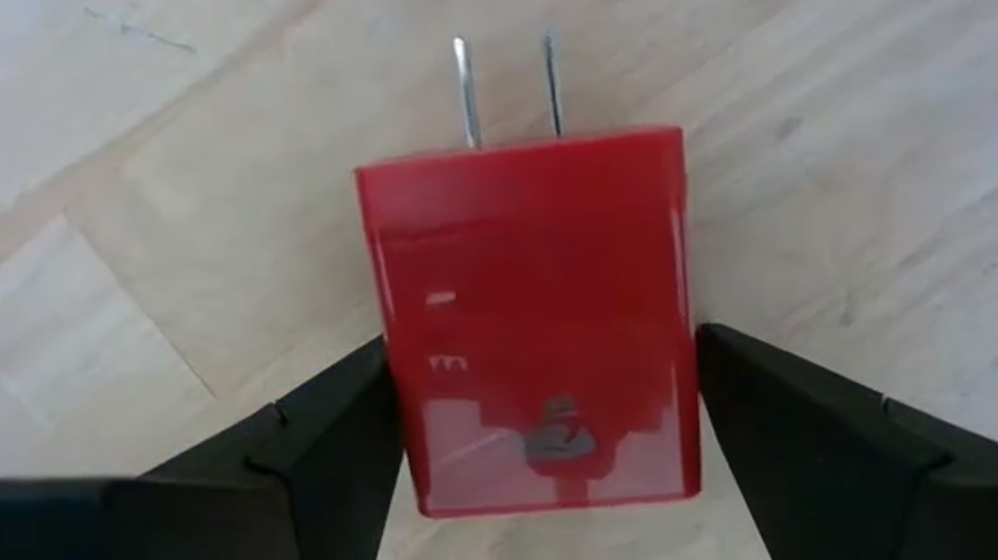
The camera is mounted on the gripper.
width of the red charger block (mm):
44
